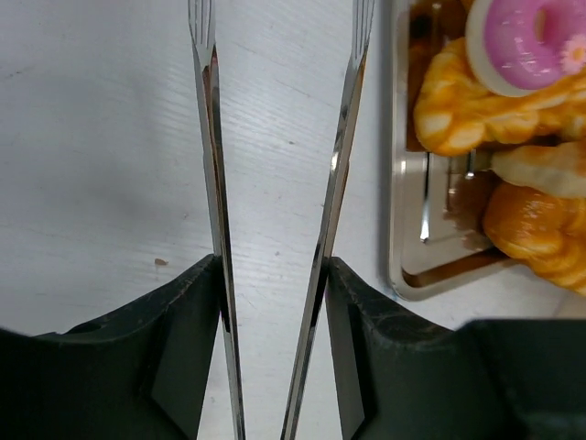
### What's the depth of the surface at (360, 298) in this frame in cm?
approx. 9.7 centimeters

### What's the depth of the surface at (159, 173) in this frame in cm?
approx. 18.7 centimeters

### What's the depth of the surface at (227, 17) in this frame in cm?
approx. 18.1 centimeters

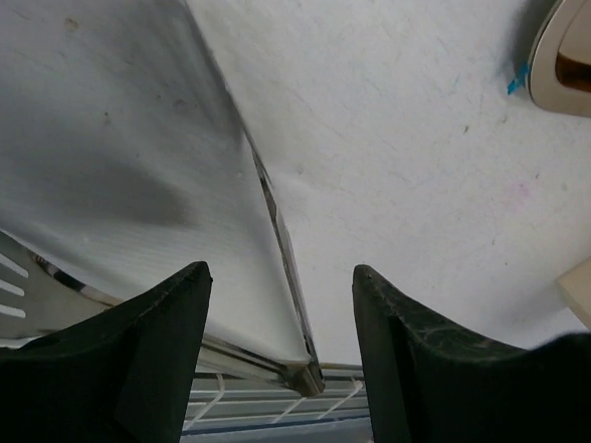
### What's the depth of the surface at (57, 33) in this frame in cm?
approx. 9.9 centimeters

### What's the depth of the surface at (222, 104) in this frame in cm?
approx. 12.8 centimeters

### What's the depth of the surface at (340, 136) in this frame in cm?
approx. 15.4 centimeters

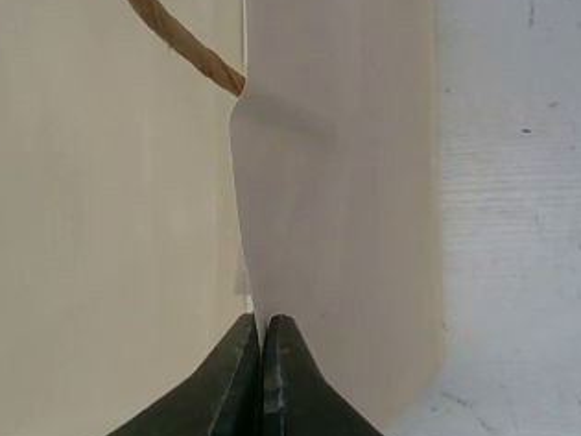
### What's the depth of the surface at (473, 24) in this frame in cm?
approx. 43.5 centimeters

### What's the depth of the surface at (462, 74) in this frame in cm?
approx. 43.5 centimeters

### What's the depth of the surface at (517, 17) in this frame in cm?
approx. 43.1 centimeters

